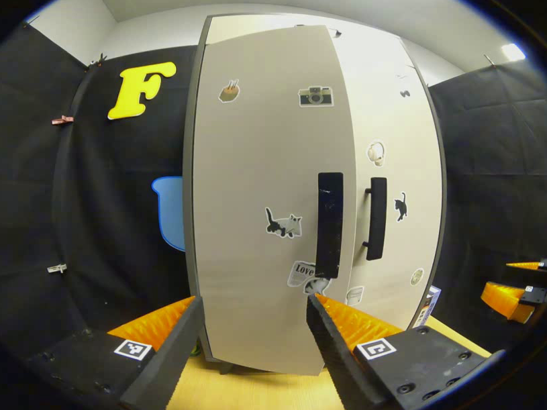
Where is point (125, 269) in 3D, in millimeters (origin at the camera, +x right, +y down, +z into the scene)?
(-558, 291, 644)

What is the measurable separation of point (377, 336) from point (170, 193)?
0.703 m

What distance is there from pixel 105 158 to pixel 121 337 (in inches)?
32.83

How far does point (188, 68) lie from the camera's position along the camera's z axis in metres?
0.642

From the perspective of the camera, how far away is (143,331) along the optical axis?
0.081m

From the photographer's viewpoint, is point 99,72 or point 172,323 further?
point 99,72

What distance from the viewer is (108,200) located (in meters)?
0.621

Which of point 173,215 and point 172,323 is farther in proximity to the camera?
point 173,215

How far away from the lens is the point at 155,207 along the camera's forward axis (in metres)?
0.654

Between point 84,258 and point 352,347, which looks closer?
point 352,347

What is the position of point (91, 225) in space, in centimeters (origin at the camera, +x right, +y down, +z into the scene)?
(-69.7, 9.9, 60.7)

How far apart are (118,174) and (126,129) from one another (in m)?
0.199

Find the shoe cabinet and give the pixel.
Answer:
(295, 196)

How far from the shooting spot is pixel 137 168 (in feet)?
2.099

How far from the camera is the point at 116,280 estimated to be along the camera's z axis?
0.641 meters

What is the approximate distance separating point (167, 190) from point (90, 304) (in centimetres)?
72.0

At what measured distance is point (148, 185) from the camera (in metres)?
0.647

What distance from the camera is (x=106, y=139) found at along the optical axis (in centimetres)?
61.7
